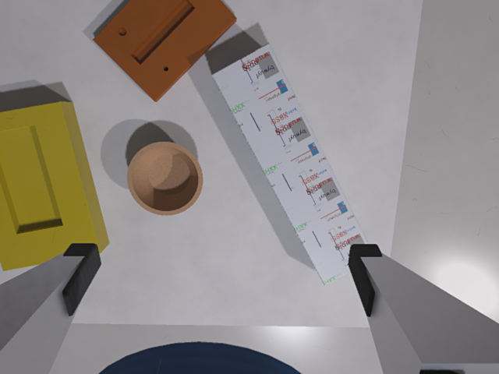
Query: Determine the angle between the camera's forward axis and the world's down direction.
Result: 11°
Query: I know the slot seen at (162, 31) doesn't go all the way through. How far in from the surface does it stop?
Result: 0.3 inches
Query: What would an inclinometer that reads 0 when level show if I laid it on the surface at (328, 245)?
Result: 0°
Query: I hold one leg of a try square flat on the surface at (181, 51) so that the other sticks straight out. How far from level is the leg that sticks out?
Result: 90°
